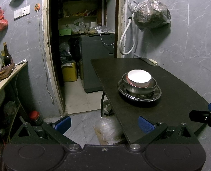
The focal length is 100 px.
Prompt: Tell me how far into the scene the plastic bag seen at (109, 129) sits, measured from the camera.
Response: 26.1 inches

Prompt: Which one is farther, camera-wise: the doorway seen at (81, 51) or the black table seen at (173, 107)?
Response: the doorway

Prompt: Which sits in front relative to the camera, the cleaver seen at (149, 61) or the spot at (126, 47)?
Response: the cleaver seen at (149, 61)

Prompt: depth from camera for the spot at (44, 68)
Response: 34.2 inches

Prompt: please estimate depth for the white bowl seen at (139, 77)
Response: 13.3 inches

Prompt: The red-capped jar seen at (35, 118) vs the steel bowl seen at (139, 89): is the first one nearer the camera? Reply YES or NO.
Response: NO

